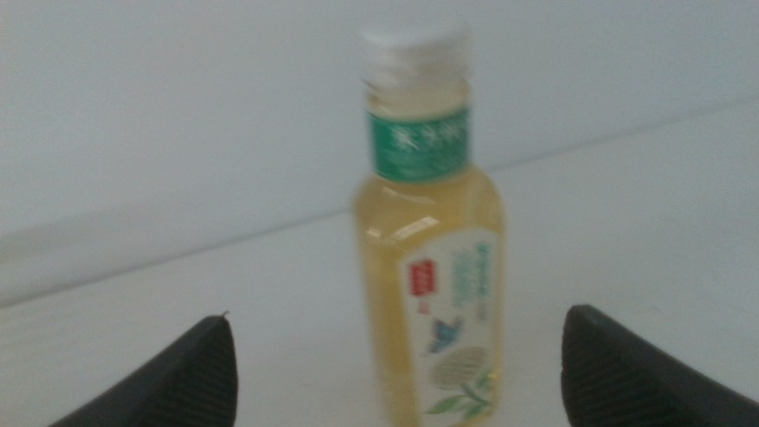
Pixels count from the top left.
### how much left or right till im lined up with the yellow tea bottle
1.4 cm right

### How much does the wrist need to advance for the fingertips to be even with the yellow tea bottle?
8.7 cm

